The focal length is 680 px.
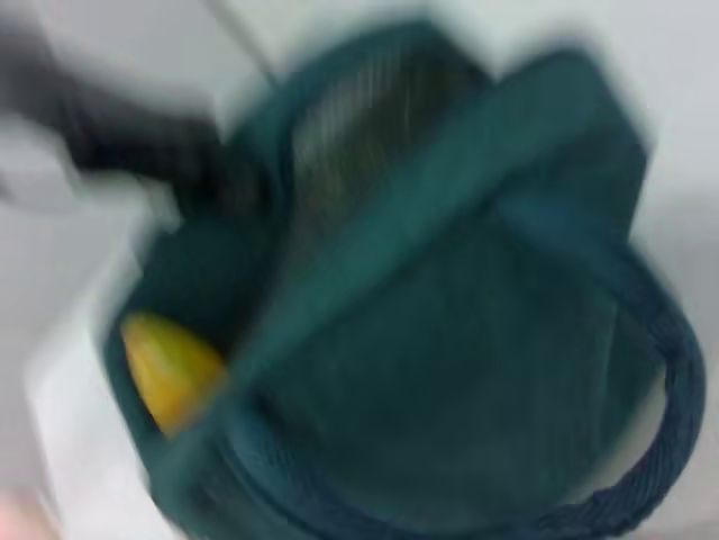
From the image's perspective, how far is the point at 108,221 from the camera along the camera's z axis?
4.727 feet

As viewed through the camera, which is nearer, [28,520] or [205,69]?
[205,69]

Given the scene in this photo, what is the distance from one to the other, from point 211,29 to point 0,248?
60.1 centimetres

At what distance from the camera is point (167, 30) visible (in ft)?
4.224

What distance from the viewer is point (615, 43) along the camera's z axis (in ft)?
1.689

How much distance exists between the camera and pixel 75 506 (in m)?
0.606

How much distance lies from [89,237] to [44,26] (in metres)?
0.430

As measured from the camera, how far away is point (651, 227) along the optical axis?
1.393 ft

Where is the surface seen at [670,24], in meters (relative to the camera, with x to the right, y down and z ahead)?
(0.215, -0.176, 0.488)

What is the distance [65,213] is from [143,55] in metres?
0.358

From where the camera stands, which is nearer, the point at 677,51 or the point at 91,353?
the point at 677,51

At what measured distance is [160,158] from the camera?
0.381m

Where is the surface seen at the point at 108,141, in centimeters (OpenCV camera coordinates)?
(-14.2, -7.2, 37.5)

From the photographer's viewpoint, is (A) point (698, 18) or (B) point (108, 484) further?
(B) point (108, 484)

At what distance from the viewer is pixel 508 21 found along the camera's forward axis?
0.606m

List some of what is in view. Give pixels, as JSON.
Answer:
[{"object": "banana", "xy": [169, 366]}]

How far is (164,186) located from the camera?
0.385 meters

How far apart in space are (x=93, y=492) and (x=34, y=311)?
0.980m
